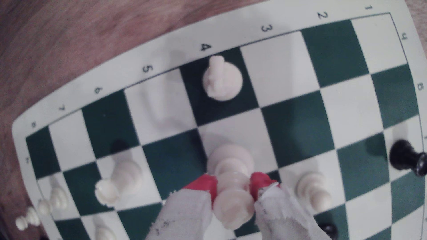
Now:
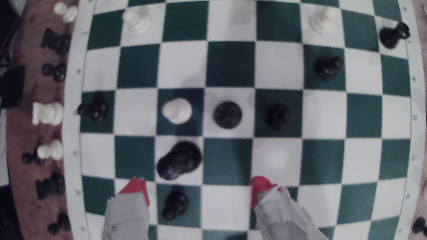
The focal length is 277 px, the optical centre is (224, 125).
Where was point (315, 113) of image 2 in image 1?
out of view
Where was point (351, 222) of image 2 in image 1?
out of view
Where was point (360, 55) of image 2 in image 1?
[366, 201]
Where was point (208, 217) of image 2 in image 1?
out of view
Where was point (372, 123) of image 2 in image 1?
out of view
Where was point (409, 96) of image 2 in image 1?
[422, 204]
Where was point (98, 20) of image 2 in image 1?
[65, 229]
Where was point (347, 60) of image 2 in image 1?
[350, 215]
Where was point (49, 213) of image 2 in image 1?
out of view
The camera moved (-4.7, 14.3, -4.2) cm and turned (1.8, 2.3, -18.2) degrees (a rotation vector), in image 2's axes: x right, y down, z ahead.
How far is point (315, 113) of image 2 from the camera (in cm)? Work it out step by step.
Same point in image 1: out of view, so can't triangulate
Estimated depth ≈ 20.4 cm
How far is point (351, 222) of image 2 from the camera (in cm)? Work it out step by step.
Same point in image 1: out of view, so can't triangulate
Estimated depth ≈ 20.4 cm
